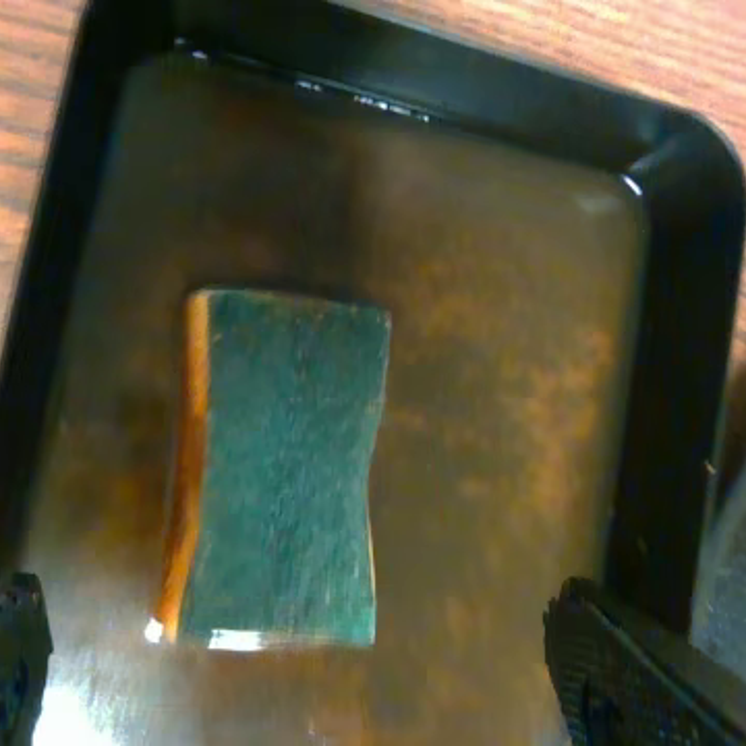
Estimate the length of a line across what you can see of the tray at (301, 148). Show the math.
Physical size: about 18.7 cm
Edge pixels: (9, 336), (714, 469)
Size in pixels = sqrt((714 - 9)^2 + (469 - 336)^2) = 717 px
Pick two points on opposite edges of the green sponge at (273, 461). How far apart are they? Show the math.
Physical size: about 8.7 cm
Edge pixels: (265, 645), (282, 293)
Size in pixels = sqrt((282 - 265)^2 + (645 - 293)^2) = 352 px
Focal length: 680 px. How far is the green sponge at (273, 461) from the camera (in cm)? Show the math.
Distance from the camera = focal length * physical size / size in pixels = 680 * 8.7 / 352 = 16.8 cm
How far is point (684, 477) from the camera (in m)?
0.190
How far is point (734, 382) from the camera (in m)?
0.231
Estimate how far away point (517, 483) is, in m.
0.210
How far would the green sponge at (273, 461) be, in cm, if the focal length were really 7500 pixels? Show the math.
Distance from the camera = focal length * physical size / size in pixels = 7500 * 8.7 / 352 = 185.4 cm
